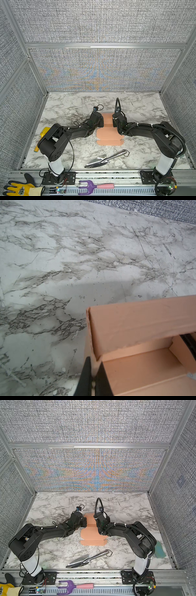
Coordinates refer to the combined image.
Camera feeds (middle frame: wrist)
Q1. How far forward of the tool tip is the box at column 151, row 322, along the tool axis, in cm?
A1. 0.8 cm

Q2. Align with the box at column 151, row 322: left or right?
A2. right

